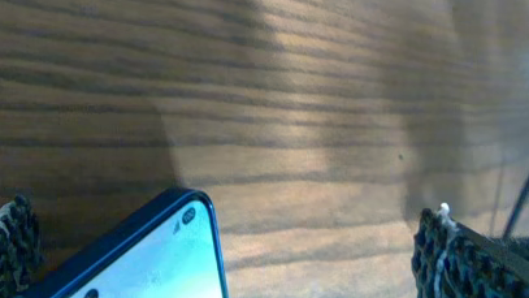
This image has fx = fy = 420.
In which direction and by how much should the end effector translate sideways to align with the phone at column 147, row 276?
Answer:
1.8 centimetres left, approximately.
